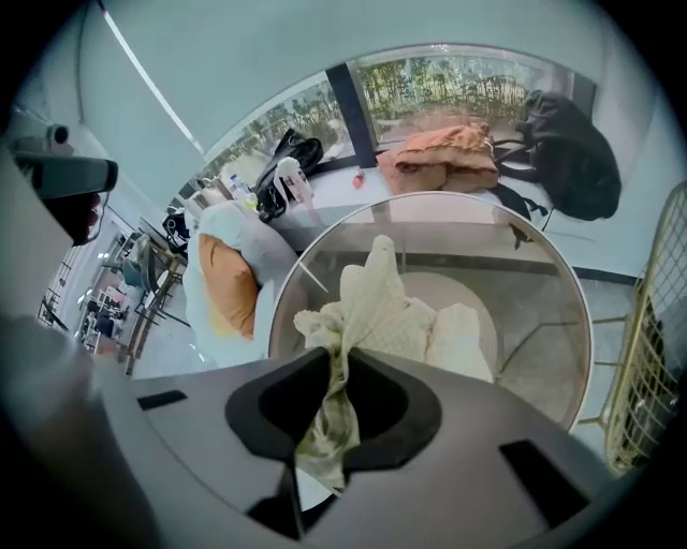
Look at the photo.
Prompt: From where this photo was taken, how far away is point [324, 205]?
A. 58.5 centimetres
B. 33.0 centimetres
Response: A. 58.5 centimetres

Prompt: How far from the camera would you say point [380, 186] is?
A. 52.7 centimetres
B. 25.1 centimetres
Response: A. 52.7 centimetres

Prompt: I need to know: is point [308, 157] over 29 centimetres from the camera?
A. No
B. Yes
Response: B. Yes

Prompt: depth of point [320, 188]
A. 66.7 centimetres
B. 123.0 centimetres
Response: A. 66.7 centimetres

